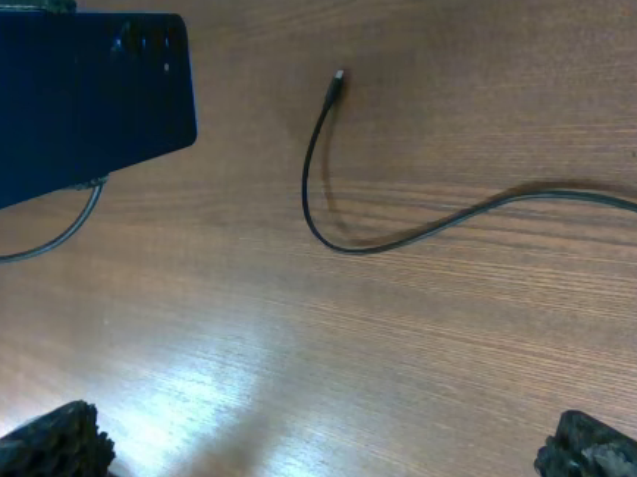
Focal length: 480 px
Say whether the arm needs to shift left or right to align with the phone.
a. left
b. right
a
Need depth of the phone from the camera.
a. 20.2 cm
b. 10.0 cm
a
